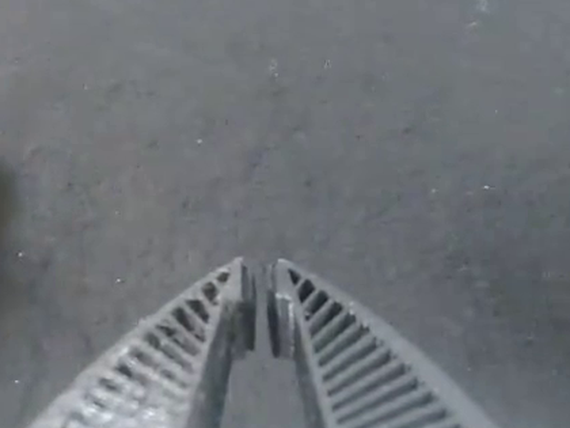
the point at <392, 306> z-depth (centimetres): 23
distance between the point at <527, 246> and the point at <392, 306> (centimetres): 6
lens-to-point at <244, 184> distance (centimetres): 27
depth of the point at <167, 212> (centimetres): 27
